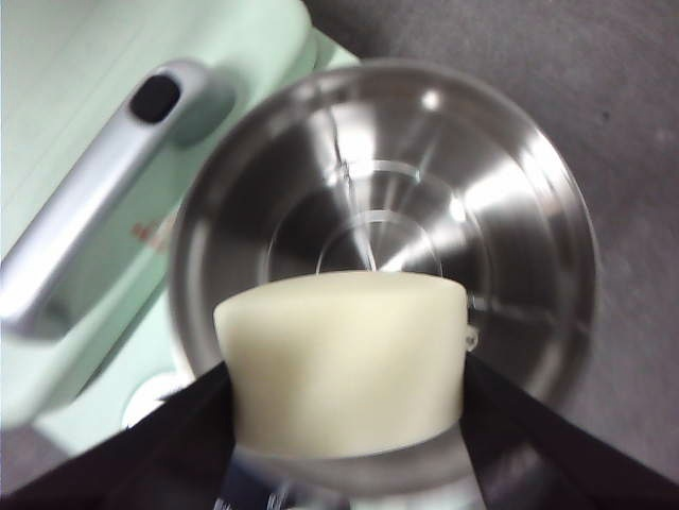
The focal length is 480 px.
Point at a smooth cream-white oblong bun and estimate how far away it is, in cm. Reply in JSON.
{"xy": [345, 361], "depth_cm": 9.3}
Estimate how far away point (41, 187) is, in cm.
22.7
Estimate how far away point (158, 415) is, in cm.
9.0
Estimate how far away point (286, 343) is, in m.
0.095
